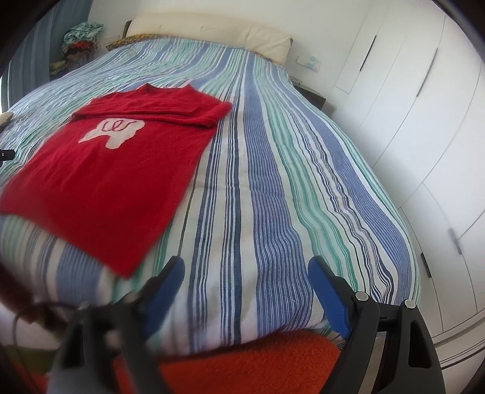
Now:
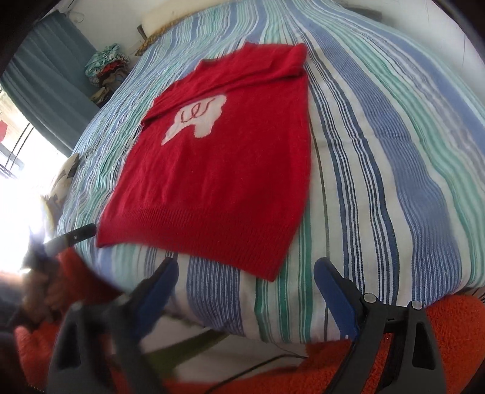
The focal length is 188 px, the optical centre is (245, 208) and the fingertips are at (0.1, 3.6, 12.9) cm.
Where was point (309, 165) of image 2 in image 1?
[181, 197]
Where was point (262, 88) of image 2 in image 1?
[176, 127]
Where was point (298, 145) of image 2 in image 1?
[179, 180]
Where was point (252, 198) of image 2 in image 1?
[129, 211]
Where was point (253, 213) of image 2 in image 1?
[126, 222]
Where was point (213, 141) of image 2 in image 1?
[117, 156]
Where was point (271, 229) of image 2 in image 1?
[136, 239]
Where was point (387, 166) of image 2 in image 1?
[250, 212]
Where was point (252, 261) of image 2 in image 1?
[114, 260]
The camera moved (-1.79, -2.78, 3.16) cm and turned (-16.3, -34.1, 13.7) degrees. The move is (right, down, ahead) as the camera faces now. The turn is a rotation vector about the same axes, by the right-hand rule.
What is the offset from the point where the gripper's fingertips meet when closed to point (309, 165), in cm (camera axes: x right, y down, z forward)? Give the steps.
In image 1: (181, 197)
Lens distortion: too large to triangulate
Depth by eye ≈ 17.0 cm
Right of the camera ≈ 6.1 cm
Down from the camera ≈ -4.2 cm
From the fingertips = (right, down, depth) − fingertips = (6.1, -4.2, 17.0) − (0.1, 3.6, 12.9) = (6.0, -7.8, 4.1) cm
Between the fingers? no
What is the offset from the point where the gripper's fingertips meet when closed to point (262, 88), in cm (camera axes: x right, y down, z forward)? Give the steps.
In image 1: (176, 127)
Lens distortion: too large to triangulate
Depth by eye ≈ 25.0 cm
Right of the camera ≈ 2.5 cm
Down from the camera ≈ -19.0 cm
From the fingertips = (right, down, depth) − fingertips = (2.5, -19.0, 25.0) − (0.1, 3.6, 12.9) = (2.4, -22.6, 12.1) cm
Between the fingers? no
